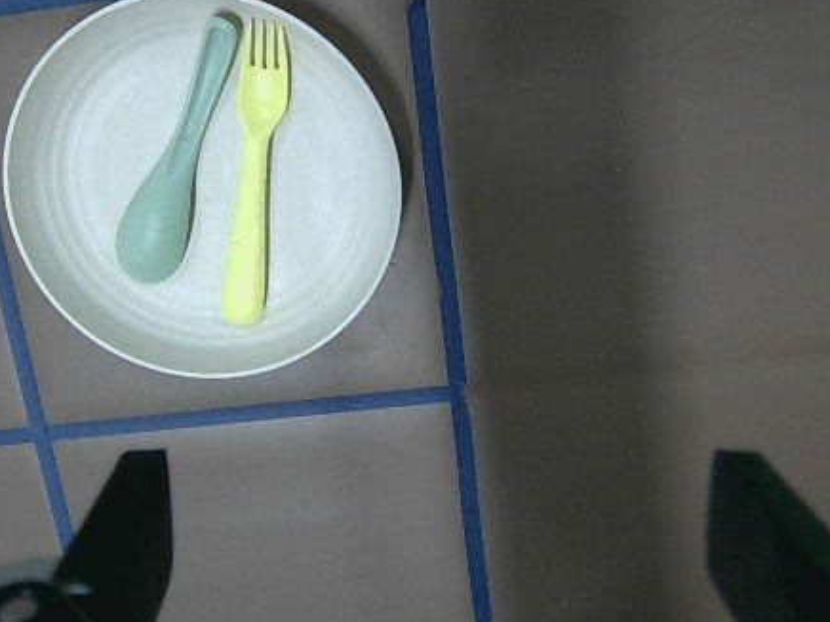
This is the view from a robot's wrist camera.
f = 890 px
**will need to grip the plate at (99, 101), how wide is it**
0.205 m

**What distance is the plate at (99, 101) from the camera at?**
0.466 m

